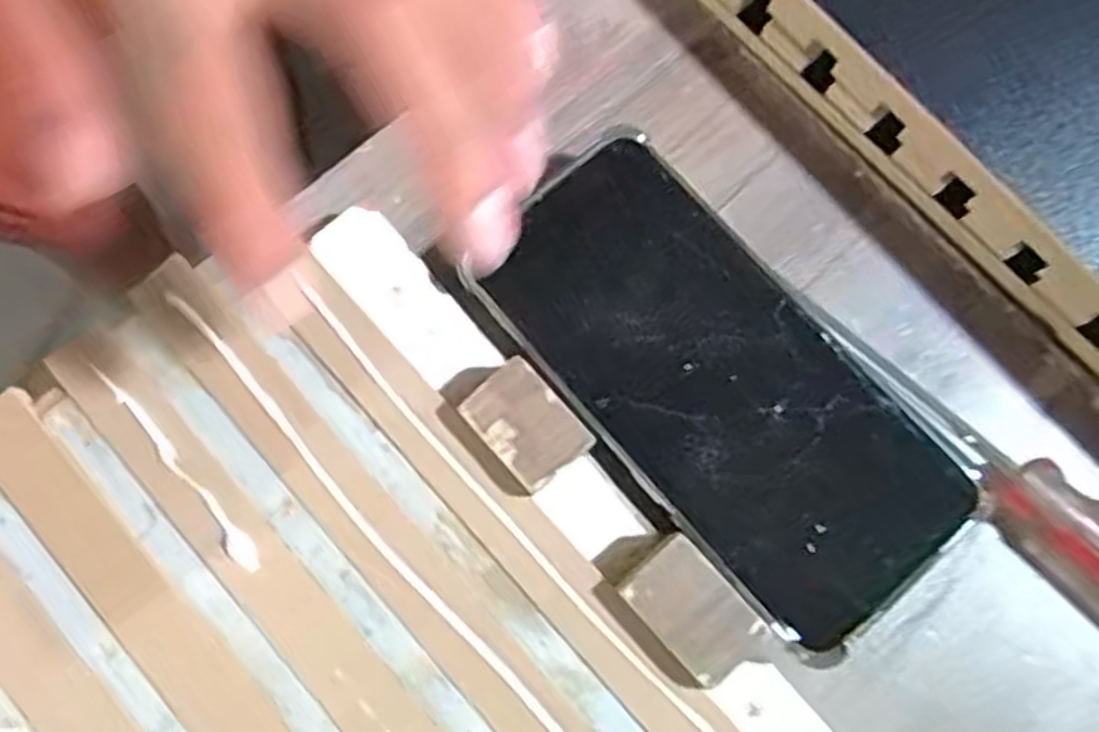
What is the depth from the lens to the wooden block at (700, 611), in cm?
25.6
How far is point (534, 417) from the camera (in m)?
0.26
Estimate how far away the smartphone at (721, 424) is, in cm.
27.2
